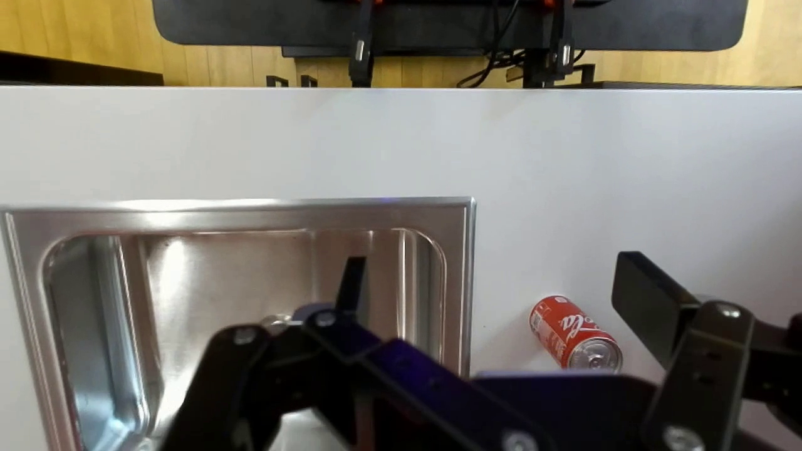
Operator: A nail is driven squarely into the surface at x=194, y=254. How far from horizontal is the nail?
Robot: 84°
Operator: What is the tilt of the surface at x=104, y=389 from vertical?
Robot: 7°
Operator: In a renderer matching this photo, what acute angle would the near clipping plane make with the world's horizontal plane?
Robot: 14°
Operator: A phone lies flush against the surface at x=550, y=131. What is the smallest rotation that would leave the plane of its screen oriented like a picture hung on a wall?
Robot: 90°
